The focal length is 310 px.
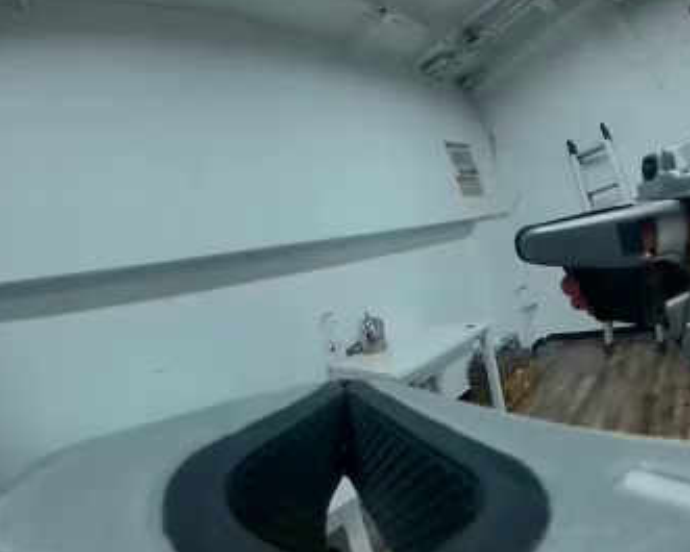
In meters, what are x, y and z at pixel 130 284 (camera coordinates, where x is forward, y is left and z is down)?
(1.373, 1.044, 0.063)

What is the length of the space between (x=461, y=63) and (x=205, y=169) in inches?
113.31

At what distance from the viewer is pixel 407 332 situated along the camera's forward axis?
2.24 meters

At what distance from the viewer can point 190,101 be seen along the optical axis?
1.49 metres

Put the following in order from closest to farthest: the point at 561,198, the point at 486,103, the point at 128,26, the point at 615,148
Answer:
1. the point at 128,26
2. the point at 615,148
3. the point at 561,198
4. the point at 486,103

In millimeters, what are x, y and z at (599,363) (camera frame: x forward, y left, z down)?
(2231, -2131, 798)

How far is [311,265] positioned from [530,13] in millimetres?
3176

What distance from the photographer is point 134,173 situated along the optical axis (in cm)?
130.6

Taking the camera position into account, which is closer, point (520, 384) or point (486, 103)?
point (520, 384)

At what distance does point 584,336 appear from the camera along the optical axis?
9.066 feet

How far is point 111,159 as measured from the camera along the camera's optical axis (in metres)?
1.25

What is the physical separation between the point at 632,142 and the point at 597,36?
109.9 centimetres

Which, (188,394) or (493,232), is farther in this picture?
(493,232)

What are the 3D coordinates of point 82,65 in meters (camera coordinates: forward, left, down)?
(1.165, 1.429, -1.085)

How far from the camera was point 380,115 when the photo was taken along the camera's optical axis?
7.491 ft

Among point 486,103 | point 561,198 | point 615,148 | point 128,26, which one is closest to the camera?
point 128,26

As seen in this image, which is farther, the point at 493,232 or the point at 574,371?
the point at 493,232

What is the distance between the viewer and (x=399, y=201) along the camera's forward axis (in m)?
2.22

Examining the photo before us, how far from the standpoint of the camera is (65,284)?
1204 mm

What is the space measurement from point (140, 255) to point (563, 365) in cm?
324.0

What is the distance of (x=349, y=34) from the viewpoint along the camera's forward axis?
2168 millimetres

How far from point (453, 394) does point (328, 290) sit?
139.7 cm

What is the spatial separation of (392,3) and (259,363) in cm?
276.9
